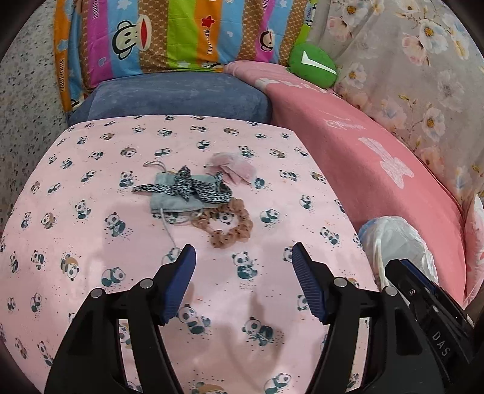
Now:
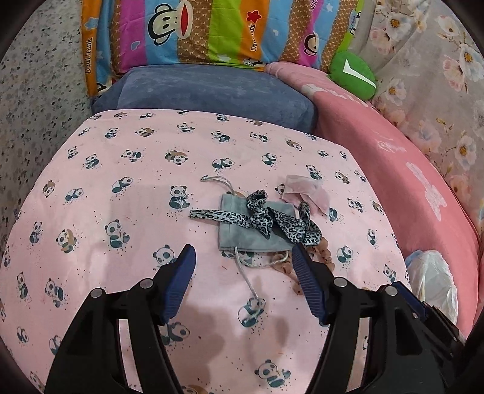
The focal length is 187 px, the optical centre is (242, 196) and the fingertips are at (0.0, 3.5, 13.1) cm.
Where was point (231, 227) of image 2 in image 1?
[160, 194]
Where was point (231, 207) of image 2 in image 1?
[162, 181]
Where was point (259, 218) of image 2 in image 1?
[179, 185]
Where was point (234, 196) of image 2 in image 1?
[166, 173]
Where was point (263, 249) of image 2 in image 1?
[182, 209]
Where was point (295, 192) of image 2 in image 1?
[215, 165]
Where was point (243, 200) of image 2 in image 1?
[172, 176]
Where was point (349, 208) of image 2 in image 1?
[280, 178]
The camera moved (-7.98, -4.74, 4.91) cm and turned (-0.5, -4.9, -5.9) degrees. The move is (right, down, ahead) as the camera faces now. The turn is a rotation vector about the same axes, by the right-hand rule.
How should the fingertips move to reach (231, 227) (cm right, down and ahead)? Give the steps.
Same point in image 1: (160, 194)
Lens distortion: too large to triangulate
Depth by eye ≈ 19.8 cm
Right of the camera = (x - centre x) * depth / focal length = (231 - 242) * 19.8 / 187 = -1.2 cm
Down from the camera = (y - centre y) * depth / focal length = (227 - 196) * 19.8 / 187 = 3.3 cm
Offset = (right, down, depth) - fingertips = (-1.2, 3.3, 19.8) - (0.0, 3.5, 13.1) = (-1.2, -0.2, 6.7) cm
If I closed now, would that point be between the fingertips? no
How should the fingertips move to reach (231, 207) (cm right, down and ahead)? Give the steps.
Same point in image 1: (162, 181)
Lens distortion: too large to triangulate
Depth by eye ≈ 21.4 cm
Right of the camera = (x - centre x) * depth / focal length = (231 - 242) * 21.4 / 187 = -1.3 cm
Down from the camera = (y - centre y) * depth / focal length = (207 - 196) * 21.4 / 187 = 1.3 cm
Offset = (right, down, depth) - fingertips = (-1.3, 1.3, 21.4) - (0.0, 3.5, 13.1) = (-1.3, -2.2, 8.3) cm
If I closed now, would that point be between the fingertips? no
